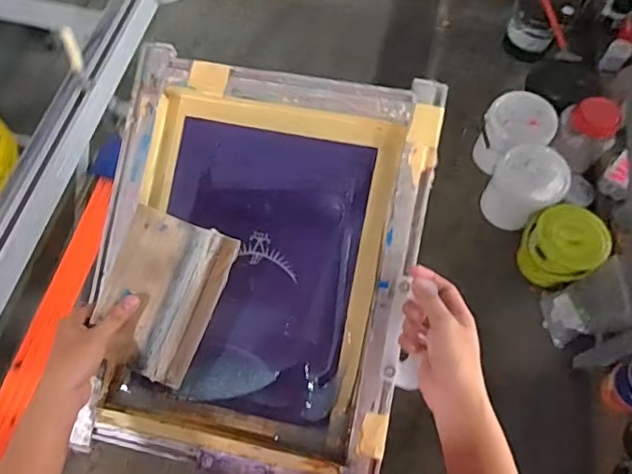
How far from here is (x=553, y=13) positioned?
1.925 m

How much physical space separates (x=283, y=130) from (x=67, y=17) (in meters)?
1.159

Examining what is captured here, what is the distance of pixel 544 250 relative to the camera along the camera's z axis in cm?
157.5

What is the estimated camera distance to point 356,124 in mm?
641

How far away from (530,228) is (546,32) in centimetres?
79.1

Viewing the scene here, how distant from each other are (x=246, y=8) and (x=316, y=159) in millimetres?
1805

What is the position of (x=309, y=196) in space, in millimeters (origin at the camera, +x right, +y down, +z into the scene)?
(-10, -49, 648)

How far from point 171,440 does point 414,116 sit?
18.53 inches

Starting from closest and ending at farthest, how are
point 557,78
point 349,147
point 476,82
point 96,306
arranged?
point 96,306 < point 349,147 < point 557,78 < point 476,82

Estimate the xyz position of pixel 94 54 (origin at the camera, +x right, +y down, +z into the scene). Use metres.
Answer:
(-0.409, -0.334, 0.951)

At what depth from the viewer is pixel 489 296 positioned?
174.2 centimetres

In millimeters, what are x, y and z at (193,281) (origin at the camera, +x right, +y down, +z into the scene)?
(-141, 51, 590)

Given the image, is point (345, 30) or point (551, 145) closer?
point (551, 145)

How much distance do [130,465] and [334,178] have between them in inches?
43.26

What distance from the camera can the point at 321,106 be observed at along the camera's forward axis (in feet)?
2.106

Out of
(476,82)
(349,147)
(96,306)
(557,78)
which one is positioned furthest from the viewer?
(476,82)

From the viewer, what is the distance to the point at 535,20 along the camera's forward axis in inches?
77.08

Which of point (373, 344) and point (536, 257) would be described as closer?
point (373, 344)

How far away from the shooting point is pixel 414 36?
2086mm

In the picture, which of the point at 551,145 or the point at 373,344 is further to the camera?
the point at 551,145

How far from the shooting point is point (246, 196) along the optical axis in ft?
2.143

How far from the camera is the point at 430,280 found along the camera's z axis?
57.9 cm

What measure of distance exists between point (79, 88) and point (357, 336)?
663mm
